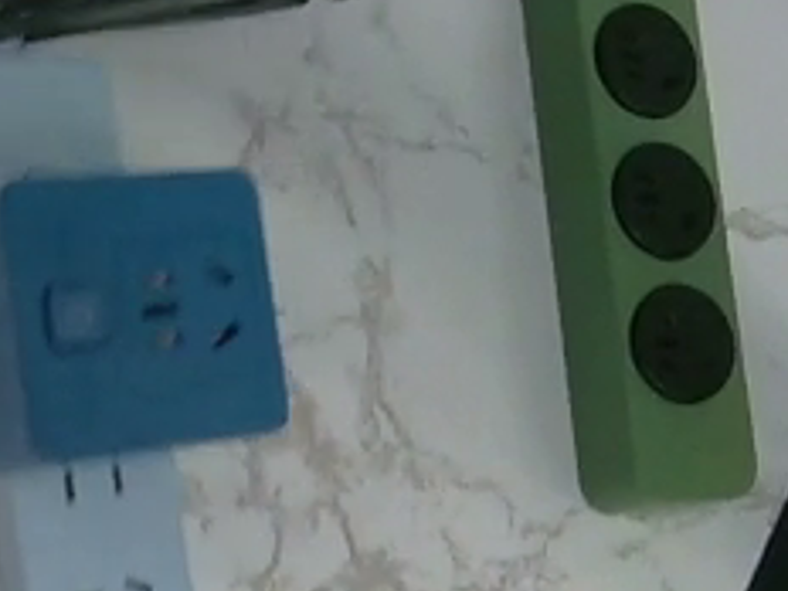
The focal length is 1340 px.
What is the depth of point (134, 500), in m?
0.336
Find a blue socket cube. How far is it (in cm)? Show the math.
Pixel: (117, 324)
Edges: (94, 179), (133, 448)
Size in pixels = sqrt((133 - 94)**2 + (448 - 179)**2) = 272 px
Real size ~ 5.6 cm
Distance from the camera = focal length * real size / size in pixels = 1340 * 5.6 / 272 = 27.6 cm
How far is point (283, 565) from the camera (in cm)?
38.5
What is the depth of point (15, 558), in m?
0.329
